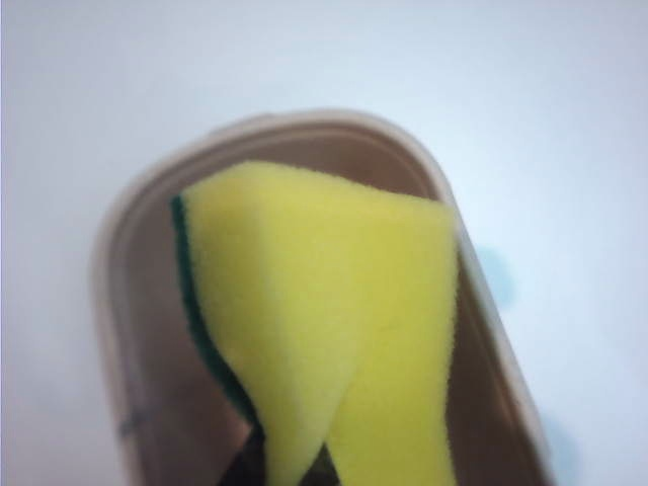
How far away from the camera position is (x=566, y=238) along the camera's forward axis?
183 mm

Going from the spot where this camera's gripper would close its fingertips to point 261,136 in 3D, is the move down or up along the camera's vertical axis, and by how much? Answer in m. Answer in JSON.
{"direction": "up", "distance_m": 0.073}

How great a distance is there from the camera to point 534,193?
18.8 cm

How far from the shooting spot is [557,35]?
0.670 feet

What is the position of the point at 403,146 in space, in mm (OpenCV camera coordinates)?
(32, -41, 200)

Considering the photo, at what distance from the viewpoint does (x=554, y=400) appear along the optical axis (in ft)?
0.556

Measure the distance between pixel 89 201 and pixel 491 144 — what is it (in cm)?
17.9

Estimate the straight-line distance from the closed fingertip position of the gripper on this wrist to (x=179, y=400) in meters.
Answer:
0.103

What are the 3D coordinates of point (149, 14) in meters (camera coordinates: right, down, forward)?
(-0.090, -0.113, 0.231)

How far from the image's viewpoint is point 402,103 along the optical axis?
204mm

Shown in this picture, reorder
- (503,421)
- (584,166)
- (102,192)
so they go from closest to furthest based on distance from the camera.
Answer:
(503,421) < (584,166) < (102,192)

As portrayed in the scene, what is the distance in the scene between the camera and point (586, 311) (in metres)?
0.176

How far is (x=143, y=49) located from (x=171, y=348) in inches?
5.77

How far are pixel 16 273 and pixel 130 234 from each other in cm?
8.5

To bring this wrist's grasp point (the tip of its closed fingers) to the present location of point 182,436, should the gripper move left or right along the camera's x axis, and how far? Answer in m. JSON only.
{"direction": "left", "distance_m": 0.048}

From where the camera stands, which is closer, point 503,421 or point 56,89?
point 503,421

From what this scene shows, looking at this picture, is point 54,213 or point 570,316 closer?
point 570,316

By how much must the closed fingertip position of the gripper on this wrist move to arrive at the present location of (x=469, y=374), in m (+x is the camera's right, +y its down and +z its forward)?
(0.060, 0.012, 0.075)

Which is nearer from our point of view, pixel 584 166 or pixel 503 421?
pixel 503 421

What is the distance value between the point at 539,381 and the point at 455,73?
133 millimetres

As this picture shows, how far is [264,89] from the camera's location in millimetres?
214

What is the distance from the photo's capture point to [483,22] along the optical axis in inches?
8.26

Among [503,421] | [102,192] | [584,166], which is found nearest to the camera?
[503,421]

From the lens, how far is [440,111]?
20.2 cm

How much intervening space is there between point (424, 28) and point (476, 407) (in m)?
0.164

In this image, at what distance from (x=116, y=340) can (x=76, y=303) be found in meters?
0.025

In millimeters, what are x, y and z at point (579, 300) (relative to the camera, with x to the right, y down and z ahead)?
(95, 22, 177)
